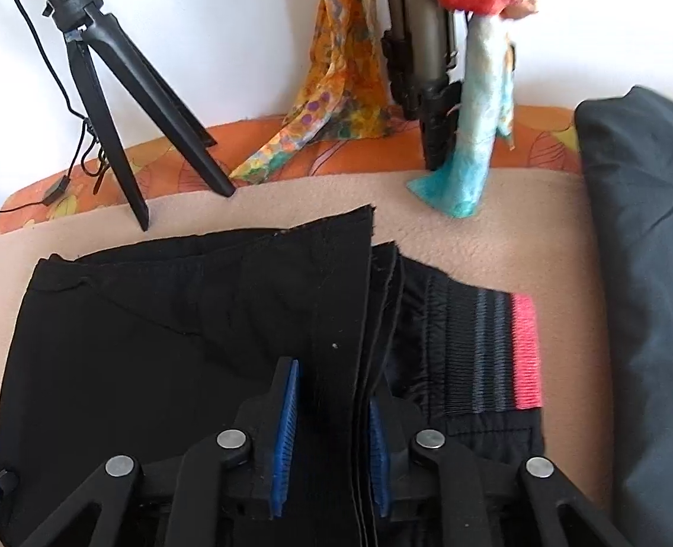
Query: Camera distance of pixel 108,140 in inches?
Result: Roughly 7.7 inches.
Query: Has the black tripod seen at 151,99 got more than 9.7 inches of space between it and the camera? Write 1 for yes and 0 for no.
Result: 0
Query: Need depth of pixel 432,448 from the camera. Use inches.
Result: Depth: 2.8 inches.
